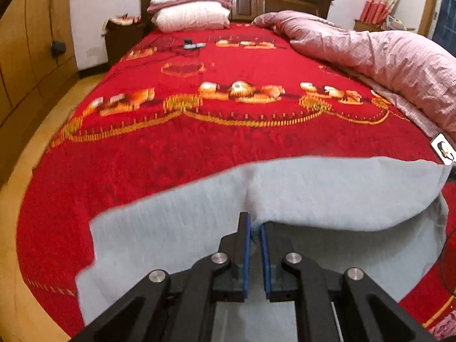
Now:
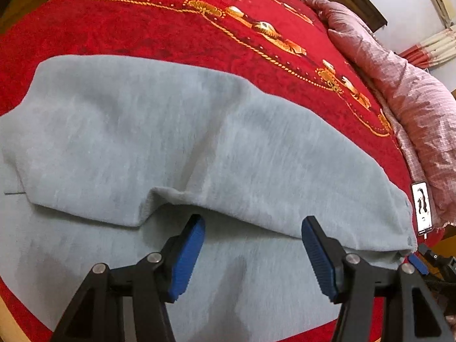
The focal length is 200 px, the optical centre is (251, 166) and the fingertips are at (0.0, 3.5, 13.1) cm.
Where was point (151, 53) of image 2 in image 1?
[170, 179]
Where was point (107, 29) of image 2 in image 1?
[123, 173]
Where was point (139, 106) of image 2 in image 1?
[184, 222]
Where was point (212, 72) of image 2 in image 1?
[222, 174]
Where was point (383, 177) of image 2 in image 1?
[394, 167]
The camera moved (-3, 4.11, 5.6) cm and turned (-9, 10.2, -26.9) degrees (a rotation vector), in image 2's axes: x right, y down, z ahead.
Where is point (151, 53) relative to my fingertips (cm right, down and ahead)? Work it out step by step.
In image 1: (170, 179)
Lens distortion: too large to triangulate
Depth by eye: about 16.6 cm
Right of the camera: about -10.5 cm
Down from the camera: about -11.9 cm
From the fingertips = (right, down, depth) - fingertips = (-10.5, -11.9, 16.6) - (0.0, 3.5, 13.1) = (-10.5, -15.4, 3.5) cm
If I closed now, would that point be between the fingertips? no
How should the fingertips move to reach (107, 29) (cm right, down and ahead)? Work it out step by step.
In image 1: (123, 173)
Lens distortion: too large to triangulate
Depth by eye: about 14.6 cm
Right of the camera: about -17.0 cm
Down from the camera: about -16.2 cm
From the fingertips = (right, down, depth) - fingertips = (-17.0, -16.2, 14.6) - (0.0, 3.5, 13.1) = (-17.0, -19.7, 1.5) cm
If I closed now, would that point be between the fingertips? no
